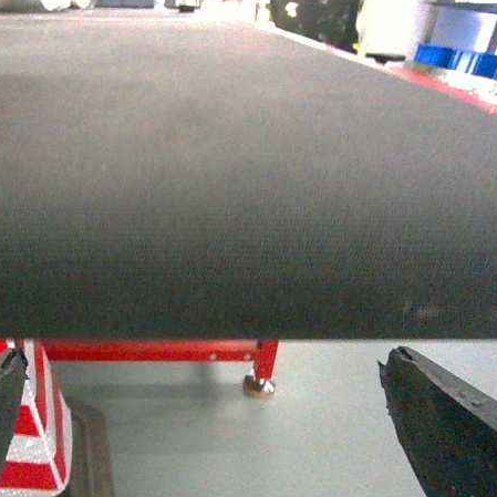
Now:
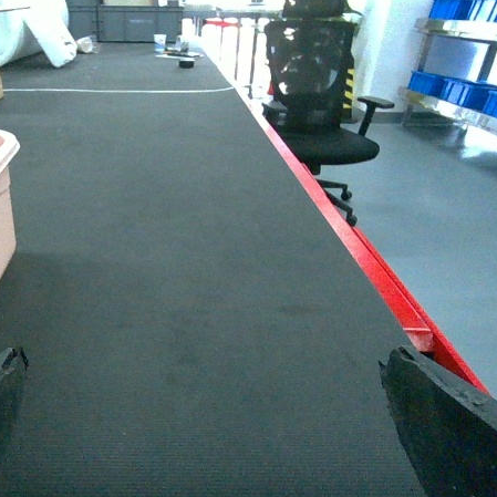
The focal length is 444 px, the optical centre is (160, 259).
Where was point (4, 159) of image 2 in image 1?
out of view
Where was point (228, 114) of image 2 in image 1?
[233, 25]
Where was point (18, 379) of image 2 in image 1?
on the gripper
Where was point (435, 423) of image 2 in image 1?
on the gripper
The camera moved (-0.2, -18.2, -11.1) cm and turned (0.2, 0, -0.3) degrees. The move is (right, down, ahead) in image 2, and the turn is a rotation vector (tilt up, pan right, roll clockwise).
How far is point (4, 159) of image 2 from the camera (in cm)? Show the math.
Same point in image 1: out of view, so can't triangulate
Estimated depth ≈ 42.4 cm
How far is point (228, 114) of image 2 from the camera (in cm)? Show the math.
Same point in image 1: (233, 25)
Lens distortion: small
With the camera's turn undone = (233, 25) rotated by (-0.2, 0, 0.3) degrees = (234, 27)
Parallax in y = 27 - 114 = -87 px
Pixels from centre = 27 - 259 = -232 px
Depth = (focal length * move down - pixels from centre * move ahead) / parallax = (444 * (-18.2) - (-232) * (-11.1)) / (-87) = (-8080.8 - 2575.2) / (-87) = -10656 / (-87) = 122.5 cm
